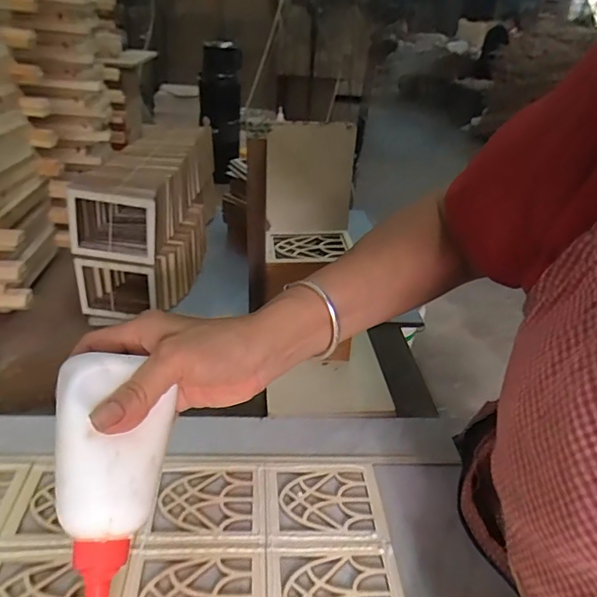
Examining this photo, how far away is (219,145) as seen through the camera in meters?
1.006

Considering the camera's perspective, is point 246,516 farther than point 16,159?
No

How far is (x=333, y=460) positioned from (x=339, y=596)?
111mm

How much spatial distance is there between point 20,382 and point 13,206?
0.217 m

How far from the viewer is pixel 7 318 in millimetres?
576

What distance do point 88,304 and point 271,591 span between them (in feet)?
1.289

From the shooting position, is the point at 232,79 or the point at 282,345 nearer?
the point at 282,345

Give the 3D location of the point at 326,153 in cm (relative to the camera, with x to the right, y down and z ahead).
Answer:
(2.7, -13.9, 48.2)

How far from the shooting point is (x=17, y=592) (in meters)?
0.297

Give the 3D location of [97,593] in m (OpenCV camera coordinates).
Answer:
(-0.106, 0.156, 0.261)

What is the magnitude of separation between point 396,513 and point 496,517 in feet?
0.232

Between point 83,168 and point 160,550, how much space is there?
0.663 m

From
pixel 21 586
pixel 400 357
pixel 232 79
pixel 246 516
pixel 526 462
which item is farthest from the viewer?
pixel 232 79

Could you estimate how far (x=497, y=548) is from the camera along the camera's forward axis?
32.6cm

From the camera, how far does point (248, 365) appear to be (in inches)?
12.15

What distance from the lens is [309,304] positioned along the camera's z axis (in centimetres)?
33.6

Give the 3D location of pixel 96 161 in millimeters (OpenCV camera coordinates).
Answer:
(-331, -224, 821)

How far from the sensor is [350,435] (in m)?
0.439

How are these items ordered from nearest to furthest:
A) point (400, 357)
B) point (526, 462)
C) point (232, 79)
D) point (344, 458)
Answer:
point (526, 462) → point (344, 458) → point (400, 357) → point (232, 79)

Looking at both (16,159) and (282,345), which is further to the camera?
(16,159)

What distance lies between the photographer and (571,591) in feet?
0.695

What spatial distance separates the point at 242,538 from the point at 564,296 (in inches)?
10.07

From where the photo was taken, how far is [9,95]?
0.589 meters
